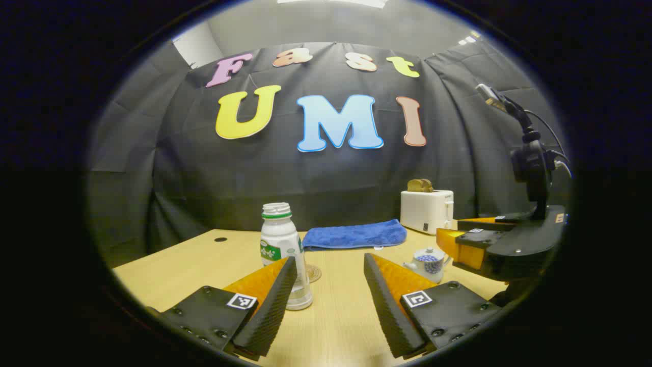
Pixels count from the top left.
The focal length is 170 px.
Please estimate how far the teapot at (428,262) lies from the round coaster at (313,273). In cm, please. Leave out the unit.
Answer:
24.7
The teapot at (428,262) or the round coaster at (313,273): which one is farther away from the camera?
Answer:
round coaster
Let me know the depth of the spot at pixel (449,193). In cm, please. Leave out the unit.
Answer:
48.0
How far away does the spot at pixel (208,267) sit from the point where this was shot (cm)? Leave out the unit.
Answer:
30.4
